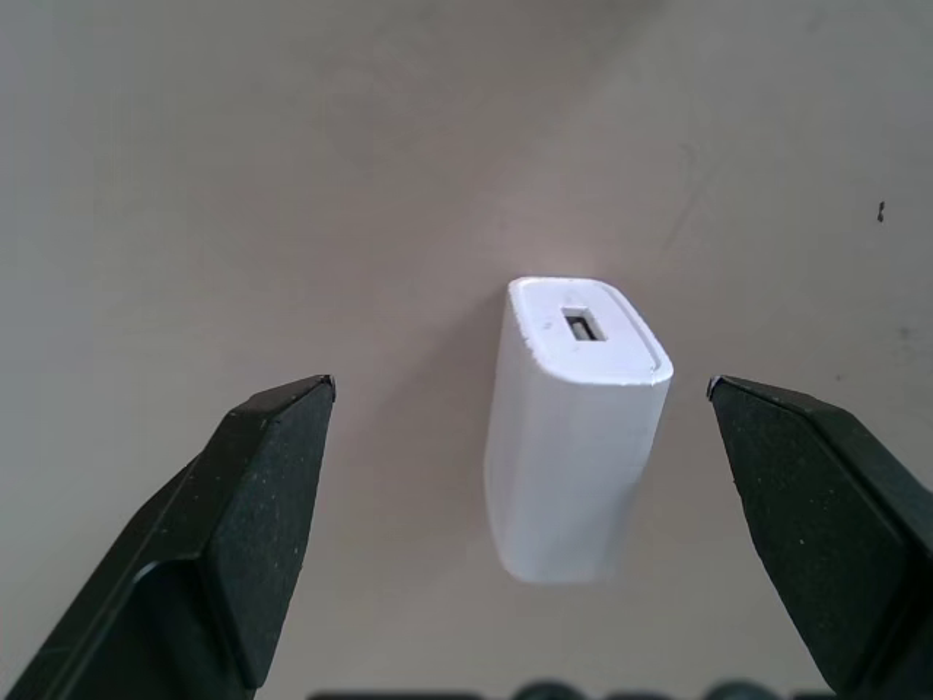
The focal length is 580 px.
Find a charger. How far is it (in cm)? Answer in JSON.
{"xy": [570, 423], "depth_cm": 9.3}
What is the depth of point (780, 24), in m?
0.104
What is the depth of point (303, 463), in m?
0.088
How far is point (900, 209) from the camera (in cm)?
12.3
